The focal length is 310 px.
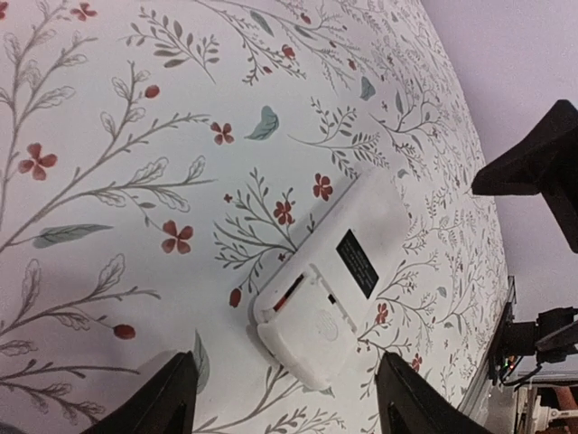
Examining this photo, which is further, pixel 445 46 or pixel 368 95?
pixel 445 46

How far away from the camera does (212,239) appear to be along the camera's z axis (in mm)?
127

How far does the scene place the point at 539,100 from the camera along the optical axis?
18.48 inches

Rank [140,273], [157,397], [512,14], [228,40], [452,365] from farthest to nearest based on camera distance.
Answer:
[512,14] > [452,365] > [228,40] > [140,273] > [157,397]

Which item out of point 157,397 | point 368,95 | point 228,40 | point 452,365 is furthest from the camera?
point 452,365

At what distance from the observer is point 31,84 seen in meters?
0.084

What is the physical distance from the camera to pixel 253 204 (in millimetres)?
144

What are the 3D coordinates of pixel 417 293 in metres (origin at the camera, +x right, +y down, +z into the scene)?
(0.110, 0.067, 0.235)

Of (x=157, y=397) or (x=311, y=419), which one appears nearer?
(x=157, y=397)

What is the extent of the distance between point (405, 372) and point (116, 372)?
0.097 m

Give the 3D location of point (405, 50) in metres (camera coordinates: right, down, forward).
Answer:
(0.157, -0.214, 0.348)

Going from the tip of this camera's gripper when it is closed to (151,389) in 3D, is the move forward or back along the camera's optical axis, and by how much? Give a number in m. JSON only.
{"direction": "back", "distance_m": 0.025}

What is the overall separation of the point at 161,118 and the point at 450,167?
0.354m

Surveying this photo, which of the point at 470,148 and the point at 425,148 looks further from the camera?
the point at 470,148

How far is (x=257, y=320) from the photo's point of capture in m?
0.124

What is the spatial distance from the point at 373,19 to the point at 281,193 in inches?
11.17

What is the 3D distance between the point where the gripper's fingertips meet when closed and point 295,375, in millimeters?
40

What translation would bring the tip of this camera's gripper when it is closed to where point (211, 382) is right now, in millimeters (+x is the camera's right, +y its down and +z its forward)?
(-31, 18, 20)

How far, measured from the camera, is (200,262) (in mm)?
121

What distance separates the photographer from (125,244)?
102 millimetres

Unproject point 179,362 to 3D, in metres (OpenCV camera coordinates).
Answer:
(-0.033, 0.046, 0.083)

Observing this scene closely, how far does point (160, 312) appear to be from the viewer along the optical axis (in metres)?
0.106

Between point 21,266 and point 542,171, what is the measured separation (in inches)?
9.96

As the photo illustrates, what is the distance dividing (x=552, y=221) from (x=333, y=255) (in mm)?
660

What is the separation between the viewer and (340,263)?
5.89 inches

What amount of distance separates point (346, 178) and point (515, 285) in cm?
68.1

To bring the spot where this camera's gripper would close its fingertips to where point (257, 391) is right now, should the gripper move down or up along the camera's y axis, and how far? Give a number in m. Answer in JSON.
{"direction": "down", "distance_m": 0.029}
